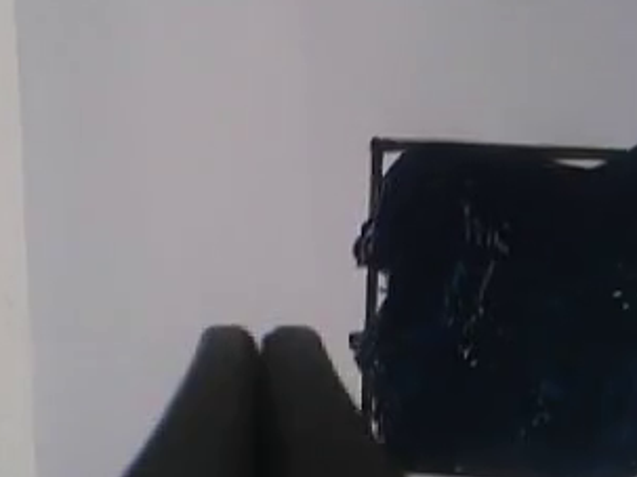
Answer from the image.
**Question:** Farther one, point column 240, row 429 or point column 156, row 238?
**Answer:** point column 156, row 238

**Question:** is point column 3, row 53 closer than 0.13 m to the camera
**Answer:** No

**Question:** What depth does the camera see point column 135, row 356 at (meters)?
**Answer:** 0.244

